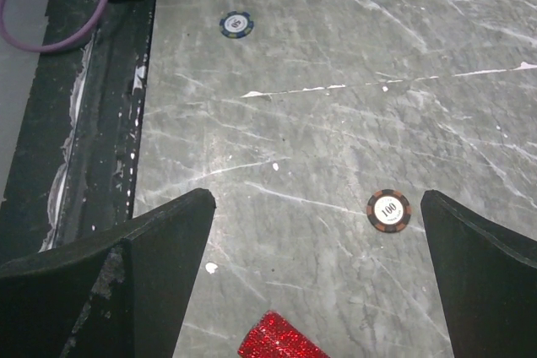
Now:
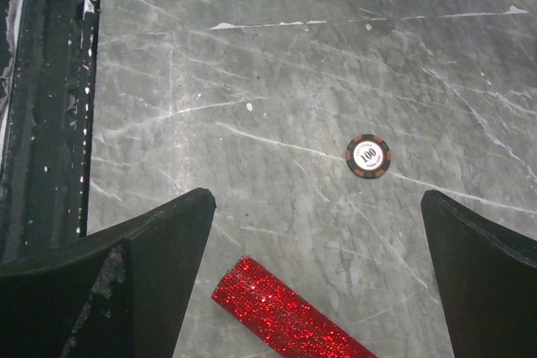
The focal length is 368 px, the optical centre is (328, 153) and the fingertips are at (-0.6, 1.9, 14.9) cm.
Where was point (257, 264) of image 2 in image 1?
[282, 319]
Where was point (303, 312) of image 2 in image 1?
out of view
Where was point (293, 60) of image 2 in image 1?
[315, 122]
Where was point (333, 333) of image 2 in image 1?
out of view
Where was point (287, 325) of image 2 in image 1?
out of view
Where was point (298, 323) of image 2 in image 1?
out of view
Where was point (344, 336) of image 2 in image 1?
out of view
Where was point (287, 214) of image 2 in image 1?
[311, 268]
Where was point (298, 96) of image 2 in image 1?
[320, 155]
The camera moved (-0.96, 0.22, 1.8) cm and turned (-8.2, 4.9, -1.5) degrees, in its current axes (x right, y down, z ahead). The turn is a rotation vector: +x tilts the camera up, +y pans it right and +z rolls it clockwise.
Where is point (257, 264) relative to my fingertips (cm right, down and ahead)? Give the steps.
In image 1: (282, 319)
Lens distortion: small
Without the rotation = (282, 319) rotated by (8.2, -4.9, 1.5) degrees = (249, 259)
Parallax in x = 249 - 257 = -8 px, too small to triangulate
Depth by eye ≈ 26.8 cm
Right of the camera = (x - centre x) * depth / focal length = (257 - 328) * 26.8 / 368 = -5.2 cm
Down from the camera = (y - centre y) * depth / focal length = (264 - 153) * 26.8 / 368 = 8.1 cm
Offset = (right, down, depth) - fingertips = (-5.2, 8.1, 26.8) - (-0.6, 1.9, 14.9) = (-4.6, 6.2, 11.9) cm
Between the fingers? no
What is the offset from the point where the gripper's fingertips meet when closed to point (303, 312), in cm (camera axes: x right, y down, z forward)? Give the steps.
In image 1: out of view, so can't triangulate
Depth by eye ≈ 25.4 cm
Right of the camera = (x - centre x) * depth / focal length = (303 - 328) * 25.4 / 368 = -1.7 cm
Down from the camera = (y - centre y) * depth / focal length = (312 - 153) * 25.4 / 368 = 11.0 cm
Offset = (right, down, depth) - fingertips = (-1.7, 11.0, 25.4) - (-0.6, 1.9, 14.9) = (-1.1, 9.1, 10.5) cm
Between the fingers? no
